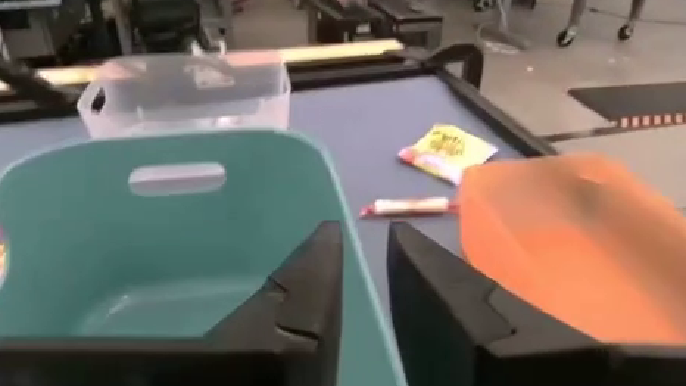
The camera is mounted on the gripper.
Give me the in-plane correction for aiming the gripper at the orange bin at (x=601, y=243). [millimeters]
207mm to the right and 139mm down.

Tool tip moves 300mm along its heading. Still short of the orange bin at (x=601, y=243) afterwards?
No.

